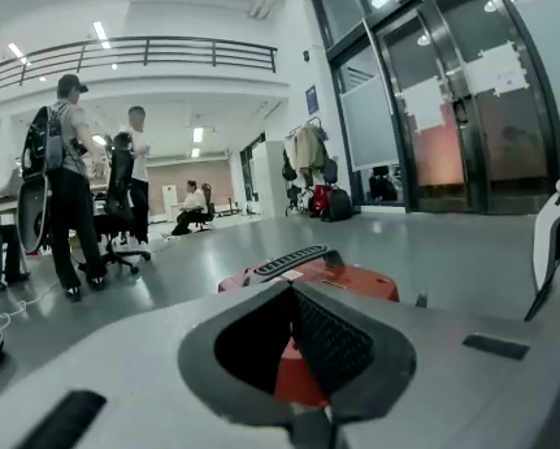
Q1. Distance, the spot at (250, 241) to the spot at (331, 55)?
1) 1.7 metres
2) 3.2 metres
A1. 2

Q2. Give the 3D distance separating the spot at (385, 103) and the spot at (217, 189).
1) 3.5 metres
2) 5.0 metres
3) 7.3 metres
4) 2.4 metres
A2. 3

Q3. What's the camera's distance to the spot at (385, 103)?
1) 2.1 metres
2) 1.0 metres
A3. 1

Q4. The spot at (331, 55) and the spot at (217, 189): which of them is farther from the lens?
1) the spot at (217, 189)
2) the spot at (331, 55)
A4. 1

